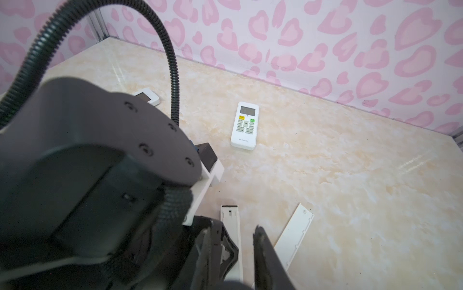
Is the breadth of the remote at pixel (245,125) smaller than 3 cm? No.
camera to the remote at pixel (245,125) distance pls 37 cm.
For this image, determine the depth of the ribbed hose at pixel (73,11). 7 cm.
